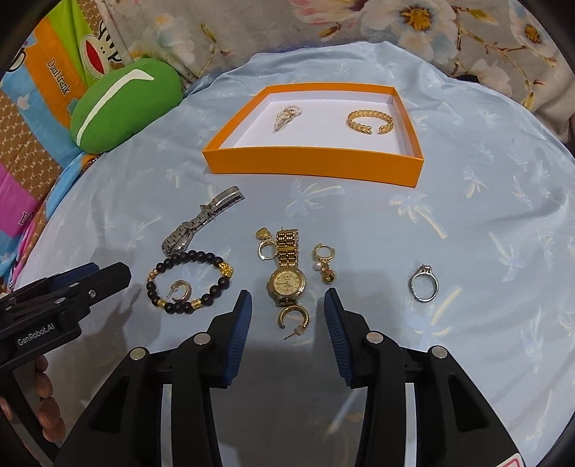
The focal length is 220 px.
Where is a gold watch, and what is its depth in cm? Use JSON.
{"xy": [286, 284], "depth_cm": 13.3}
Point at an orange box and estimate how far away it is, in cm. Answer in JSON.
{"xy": [284, 149], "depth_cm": 17.8}
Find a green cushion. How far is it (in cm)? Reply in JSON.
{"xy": [134, 95], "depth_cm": 37.1}
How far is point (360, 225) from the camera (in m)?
0.157
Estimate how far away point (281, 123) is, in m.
0.261
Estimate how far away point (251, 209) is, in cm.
18.3
